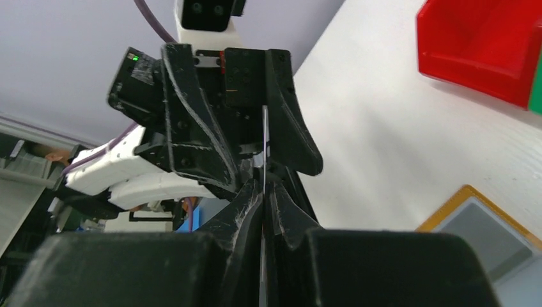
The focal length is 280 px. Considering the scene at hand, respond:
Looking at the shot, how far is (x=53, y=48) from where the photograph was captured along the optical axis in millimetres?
557

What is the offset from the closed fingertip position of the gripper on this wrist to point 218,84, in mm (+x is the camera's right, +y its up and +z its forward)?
(-39, 74, 78)

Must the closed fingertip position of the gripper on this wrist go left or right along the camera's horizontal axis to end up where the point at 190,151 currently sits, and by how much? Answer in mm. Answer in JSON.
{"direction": "left", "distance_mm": 59}

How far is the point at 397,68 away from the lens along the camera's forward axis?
38.2 centimetres

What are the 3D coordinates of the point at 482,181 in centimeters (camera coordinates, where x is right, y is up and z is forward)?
(19.5, -2.7, 24.8)

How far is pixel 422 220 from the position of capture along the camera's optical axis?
282 millimetres

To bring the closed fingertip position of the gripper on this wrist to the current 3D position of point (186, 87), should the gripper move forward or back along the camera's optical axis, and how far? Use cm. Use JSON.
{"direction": "forward", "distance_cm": 4.5}

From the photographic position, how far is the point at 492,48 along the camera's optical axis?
28.0 cm

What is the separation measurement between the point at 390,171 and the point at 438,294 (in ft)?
1.092

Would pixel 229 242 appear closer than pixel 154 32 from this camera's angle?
Yes

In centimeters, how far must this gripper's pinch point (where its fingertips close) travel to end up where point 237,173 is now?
3.1

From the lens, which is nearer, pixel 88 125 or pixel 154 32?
pixel 154 32

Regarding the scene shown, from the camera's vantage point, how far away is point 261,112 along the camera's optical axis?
24.8 cm

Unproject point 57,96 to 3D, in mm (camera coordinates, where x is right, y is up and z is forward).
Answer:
(-479, 126, 619)

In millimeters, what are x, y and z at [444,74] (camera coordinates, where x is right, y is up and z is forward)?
(179, 79, 278)

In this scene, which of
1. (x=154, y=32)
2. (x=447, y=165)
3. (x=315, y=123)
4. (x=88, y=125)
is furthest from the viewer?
(x=88, y=125)

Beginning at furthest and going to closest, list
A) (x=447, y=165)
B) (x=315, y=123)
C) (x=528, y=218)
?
(x=315, y=123) > (x=447, y=165) > (x=528, y=218)

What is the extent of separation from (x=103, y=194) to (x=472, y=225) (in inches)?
20.63

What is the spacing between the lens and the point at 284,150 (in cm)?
22.2

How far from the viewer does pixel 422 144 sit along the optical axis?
0.311 meters

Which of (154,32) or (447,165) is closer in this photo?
(447,165)

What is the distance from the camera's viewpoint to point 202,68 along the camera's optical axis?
0.220m

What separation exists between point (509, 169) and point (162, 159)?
1.233 ft

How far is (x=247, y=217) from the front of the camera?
0.295 feet

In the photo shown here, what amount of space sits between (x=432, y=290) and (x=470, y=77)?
0.290 metres

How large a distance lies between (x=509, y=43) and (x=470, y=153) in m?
0.115

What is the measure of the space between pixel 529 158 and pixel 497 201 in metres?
0.043
